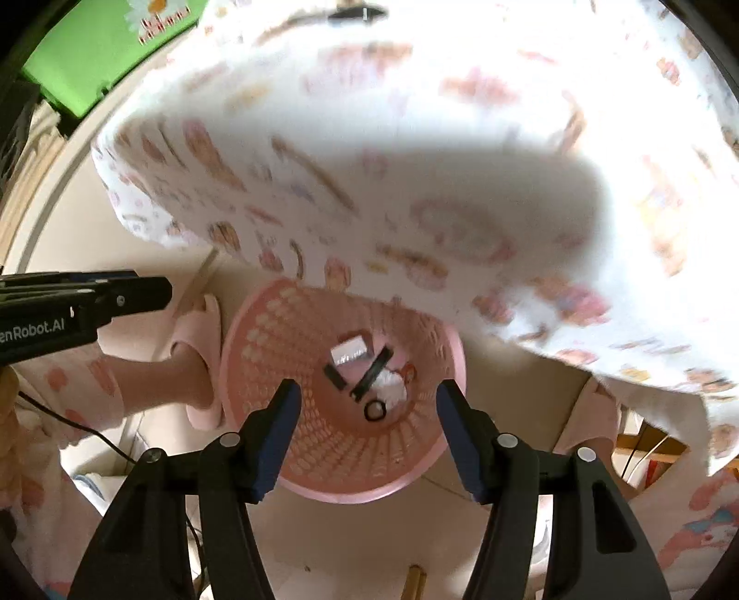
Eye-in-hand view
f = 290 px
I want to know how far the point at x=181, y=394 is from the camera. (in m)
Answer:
0.389 metres
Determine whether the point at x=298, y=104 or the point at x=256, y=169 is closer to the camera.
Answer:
The point at x=298, y=104
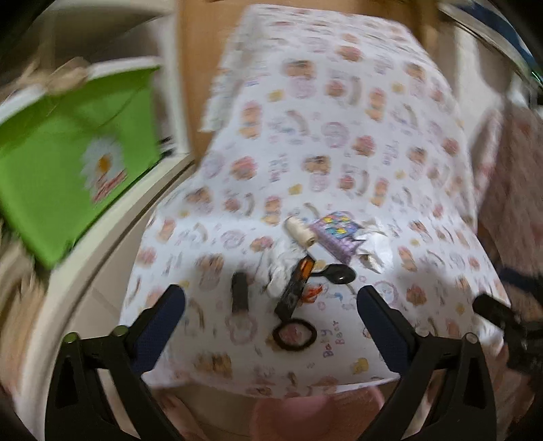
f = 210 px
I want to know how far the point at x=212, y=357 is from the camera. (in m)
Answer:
0.162 metres
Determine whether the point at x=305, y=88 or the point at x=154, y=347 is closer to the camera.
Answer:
The point at x=154, y=347
